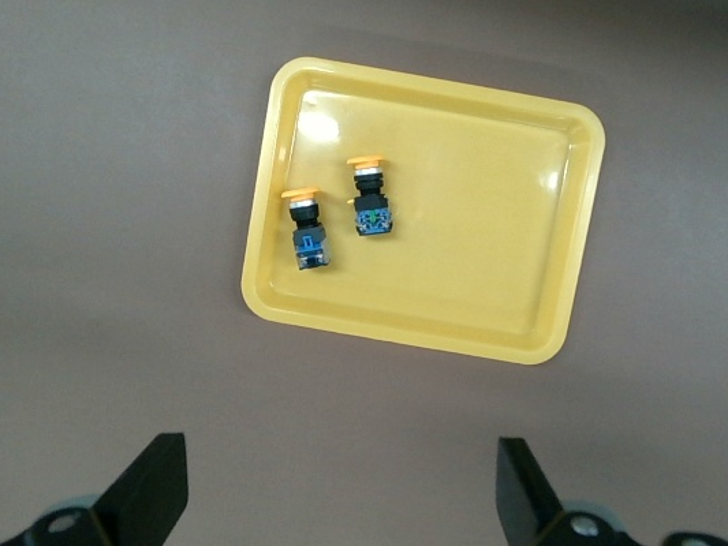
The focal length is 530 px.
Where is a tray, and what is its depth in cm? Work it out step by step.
Location: (489, 268)
Opposite edges: (255, 183), (586, 240)
Span in pixels = √((586 − 255)² + (240 − 183)²) = 336 px
Real span ≈ 33.8 cm
Depth = focal length × real span ÷ span in pixels = 530 × 33.8 ÷ 336 = 53.3 cm
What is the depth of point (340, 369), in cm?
56.8
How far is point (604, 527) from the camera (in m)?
0.104
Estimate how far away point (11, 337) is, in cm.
57.3
